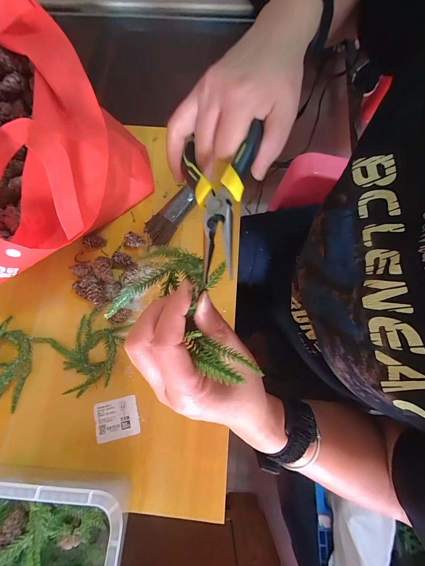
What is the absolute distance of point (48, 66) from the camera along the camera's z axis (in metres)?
0.285

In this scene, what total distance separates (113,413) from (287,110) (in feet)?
1.305

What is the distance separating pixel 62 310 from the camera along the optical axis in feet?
1.240

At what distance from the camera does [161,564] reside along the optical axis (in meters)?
0.501

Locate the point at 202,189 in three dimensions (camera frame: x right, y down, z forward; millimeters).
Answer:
(-8, -71, 182)

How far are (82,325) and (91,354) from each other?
45 mm

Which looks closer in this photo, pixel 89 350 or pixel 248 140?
pixel 248 140

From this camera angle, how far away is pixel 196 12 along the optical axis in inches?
18.01

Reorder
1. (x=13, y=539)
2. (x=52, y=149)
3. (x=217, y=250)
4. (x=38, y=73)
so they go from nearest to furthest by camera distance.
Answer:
1. (x=217, y=250)
2. (x=52, y=149)
3. (x=13, y=539)
4. (x=38, y=73)

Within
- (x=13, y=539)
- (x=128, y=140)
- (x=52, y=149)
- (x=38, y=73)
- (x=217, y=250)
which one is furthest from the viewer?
(x=128, y=140)

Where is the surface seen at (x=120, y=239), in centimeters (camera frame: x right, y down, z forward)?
(-15.5, -7.4, 40.3)

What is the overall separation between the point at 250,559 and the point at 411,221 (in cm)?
70.4

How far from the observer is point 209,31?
1.527 ft

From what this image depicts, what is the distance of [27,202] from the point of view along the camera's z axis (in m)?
0.250

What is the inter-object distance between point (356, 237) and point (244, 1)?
0.545 metres

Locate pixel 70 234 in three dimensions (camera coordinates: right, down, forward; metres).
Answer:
(-0.158, -0.054, 0.265)

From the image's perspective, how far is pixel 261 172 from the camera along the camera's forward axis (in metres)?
0.194

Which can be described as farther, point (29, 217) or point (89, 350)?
point (89, 350)

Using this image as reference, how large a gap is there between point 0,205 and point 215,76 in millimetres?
304

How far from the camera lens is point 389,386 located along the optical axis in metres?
0.181

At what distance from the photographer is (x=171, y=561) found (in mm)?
509

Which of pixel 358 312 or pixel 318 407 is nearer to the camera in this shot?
pixel 358 312

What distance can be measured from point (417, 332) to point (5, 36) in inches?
22.33
